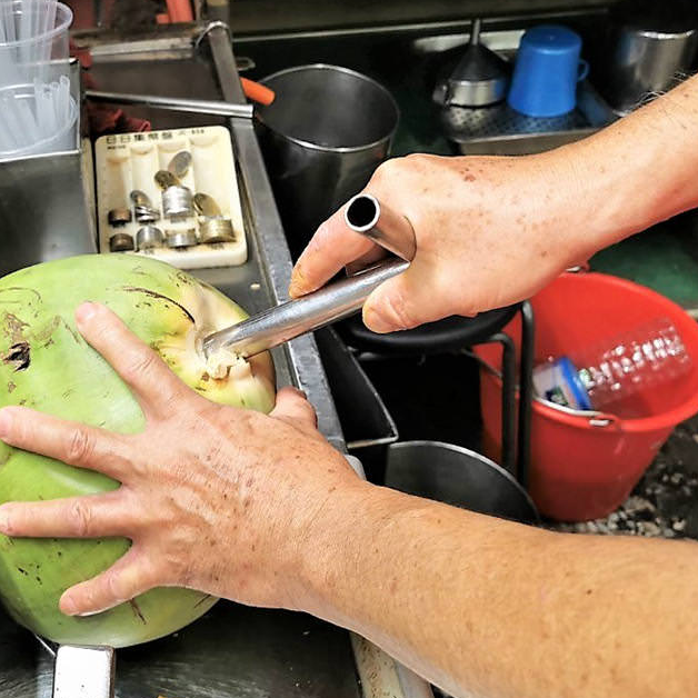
Identify whichever of the plastic water bottle at <615, 367> and the metal tube tool at <328, 296> lies farther from the camera.
(A) the metal tube tool
(B) the plastic water bottle
Answer: (B) the plastic water bottle
Which is nearer to us in this shot, pixel <674, 19> or the green coconut at <79, 390>?
(A) the green coconut at <79, 390>
(B) pixel <674, 19>
Answer: (A) the green coconut at <79, 390>
If I'm looking through this camera, how far away is the red plastic bucket at <597, 440>?
(A) 1.18m
(B) 2.61m
(C) 1.76m
Answer: (A) 1.18m
Which is closer: the stainless steel bucket at <322, 142>, pixel <231, 346>?
(A) pixel <231, 346>
(B) the stainless steel bucket at <322, 142>
Answer: (A) pixel <231, 346>
what is distance of pixel <446, 406> to the camera
(A) 1.45m
(B) 0.98m
Answer: (A) 1.45m
